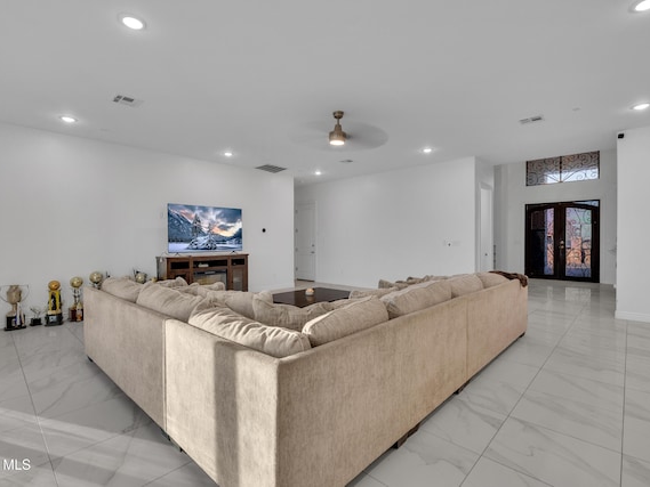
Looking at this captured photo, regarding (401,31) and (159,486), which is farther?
(401,31)

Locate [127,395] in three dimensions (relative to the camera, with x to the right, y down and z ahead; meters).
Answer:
(-1.33, 1.02, 2.20)

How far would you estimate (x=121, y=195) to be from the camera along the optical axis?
195 inches

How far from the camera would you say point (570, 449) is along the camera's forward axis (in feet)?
5.84

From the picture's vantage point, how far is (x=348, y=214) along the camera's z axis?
780 cm

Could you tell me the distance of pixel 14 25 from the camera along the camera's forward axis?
219 centimetres

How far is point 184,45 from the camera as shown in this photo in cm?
245

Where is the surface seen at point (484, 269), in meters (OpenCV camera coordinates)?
(3.13, 0.52, 6.60)

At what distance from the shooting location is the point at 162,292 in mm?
2098

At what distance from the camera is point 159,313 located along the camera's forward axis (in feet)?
6.34

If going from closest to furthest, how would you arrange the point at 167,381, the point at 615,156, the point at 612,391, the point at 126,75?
the point at 167,381 → the point at 612,391 → the point at 126,75 → the point at 615,156

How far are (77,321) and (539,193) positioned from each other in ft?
31.3

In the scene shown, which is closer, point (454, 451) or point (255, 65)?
point (454, 451)

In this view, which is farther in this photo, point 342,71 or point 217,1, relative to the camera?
point 342,71

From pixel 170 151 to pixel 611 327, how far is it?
6583mm

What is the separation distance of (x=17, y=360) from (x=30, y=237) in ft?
6.49

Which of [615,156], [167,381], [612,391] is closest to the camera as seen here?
[167,381]

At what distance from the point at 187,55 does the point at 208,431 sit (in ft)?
8.68

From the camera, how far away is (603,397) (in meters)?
2.35

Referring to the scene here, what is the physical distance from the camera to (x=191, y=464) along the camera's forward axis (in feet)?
5.36

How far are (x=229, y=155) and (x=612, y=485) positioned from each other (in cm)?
564

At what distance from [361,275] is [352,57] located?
5428 millimetres

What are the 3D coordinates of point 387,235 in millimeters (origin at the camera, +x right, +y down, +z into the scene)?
(1337, -170, 7140)
